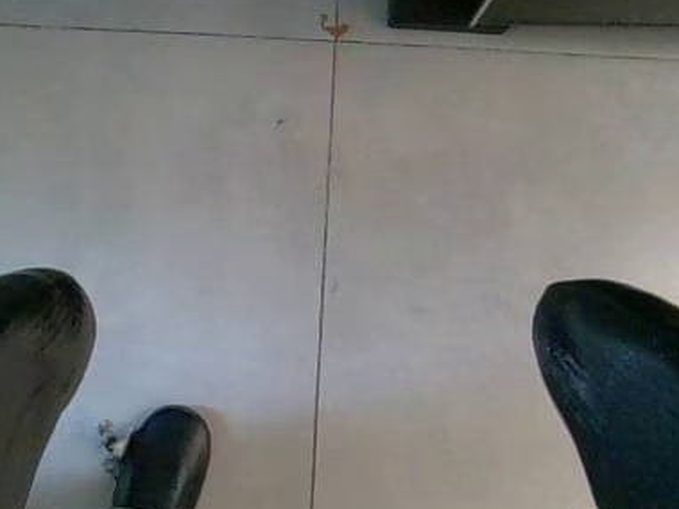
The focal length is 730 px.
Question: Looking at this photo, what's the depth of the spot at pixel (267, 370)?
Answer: 65.4 cm

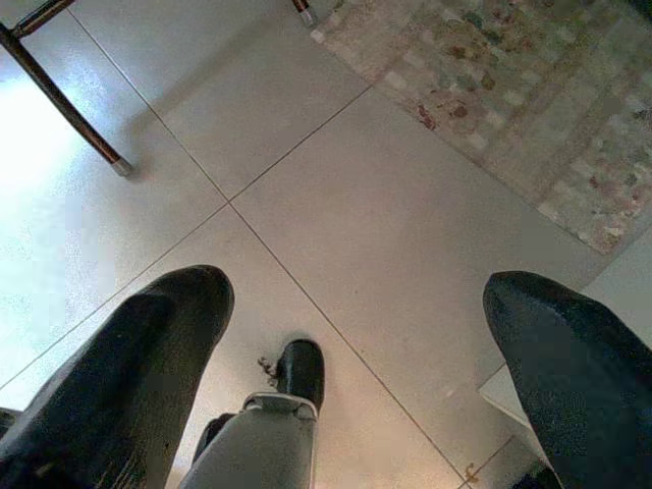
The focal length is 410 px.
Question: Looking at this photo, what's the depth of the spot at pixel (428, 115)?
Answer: 71.8 cm

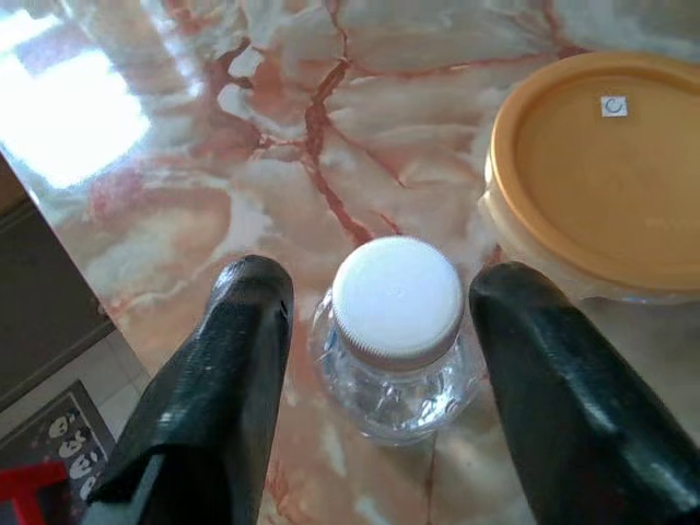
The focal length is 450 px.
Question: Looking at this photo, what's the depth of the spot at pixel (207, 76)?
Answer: 31.7 cm

